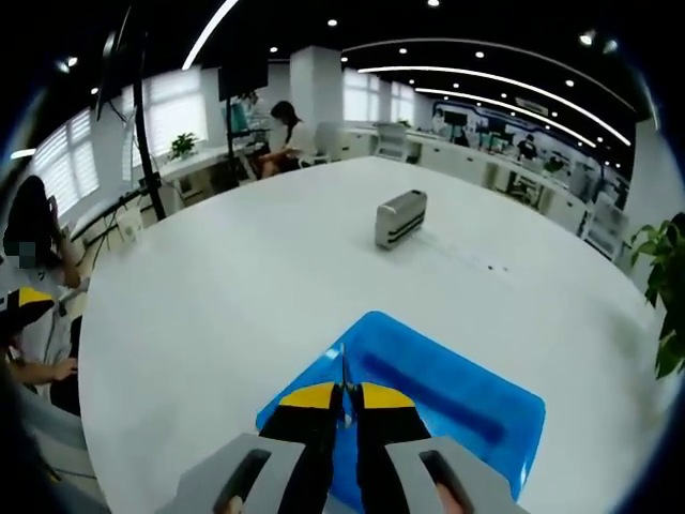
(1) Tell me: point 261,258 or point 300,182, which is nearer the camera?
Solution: point 261,258
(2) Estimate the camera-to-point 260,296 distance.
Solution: 0.258 metres
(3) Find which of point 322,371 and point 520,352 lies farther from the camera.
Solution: point 520,352
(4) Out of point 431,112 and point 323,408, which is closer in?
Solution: point 323,408
